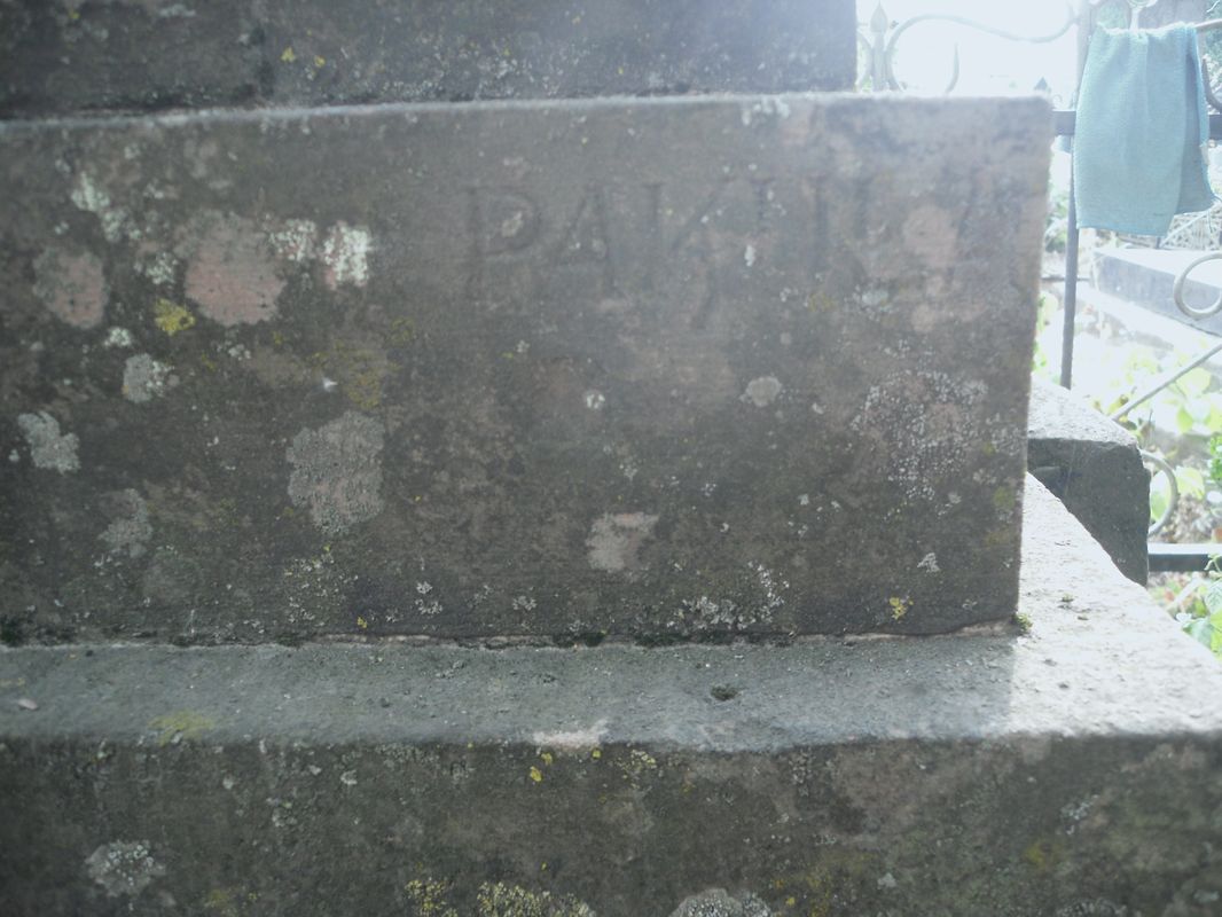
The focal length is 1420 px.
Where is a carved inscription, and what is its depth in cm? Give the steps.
Position in the image: (626, 237)
Opposite edges: (469, 248), (809, 225)
Size in pixels = √((809 - 469)² + (248 - 225)²) = 341 px
Actual size ≈ 16.5 cm
Depth = focal length · actual size / size in pixels = 1420 · 16.5 / 341 = 68.7 cm
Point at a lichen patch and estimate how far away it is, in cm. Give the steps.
Position in the image: (338, 472)
Opposite edges: (327, 533), (350, 410)
Size in pixels = √((350 - 327)² + (533 - 410)²) = 125 px
Actual size ≈ 6.4 cm
Depth = focal length · actual size / size in pixels = 1420 · 6.4 / 125 = 72.7 cm
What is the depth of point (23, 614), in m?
0.766
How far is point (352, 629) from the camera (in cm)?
75.7
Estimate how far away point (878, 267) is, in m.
0.687
